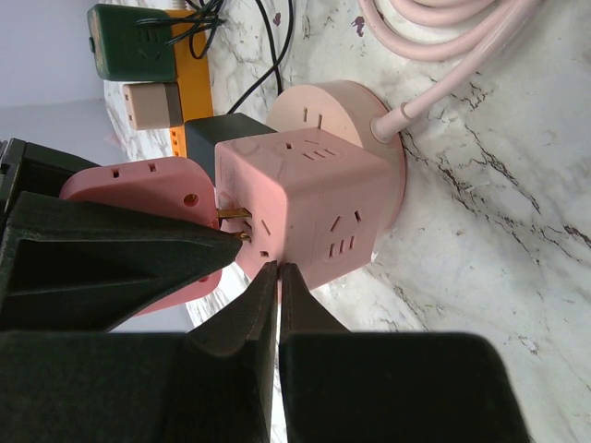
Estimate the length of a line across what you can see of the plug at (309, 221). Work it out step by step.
True span ≈ 7.9 cm
Opposite edges: (297, 130), (318, 285)
Span in pixels = √((318 - 297)² + (285 - 130)²) = 156 px
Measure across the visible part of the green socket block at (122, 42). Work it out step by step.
True span ≈ 6.2 cm
Opposite edges: (90, 42), (166, 43)
Span in pixels = √((166 - 90)² + (43 - 42)²) = 76 px
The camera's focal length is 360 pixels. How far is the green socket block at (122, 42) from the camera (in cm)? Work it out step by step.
Distance from the camera = focal length · true span / span in pixels = 360 · 6.2 / 76 = 29.4 cm
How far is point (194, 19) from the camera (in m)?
0.300
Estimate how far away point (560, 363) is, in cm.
15.3
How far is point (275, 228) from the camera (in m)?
0.143
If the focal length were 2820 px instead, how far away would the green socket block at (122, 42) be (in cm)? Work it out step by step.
Distance from the camera = focal length · true span / span in pixels = 2820 · 6.2 / 76 = 230.1 cm
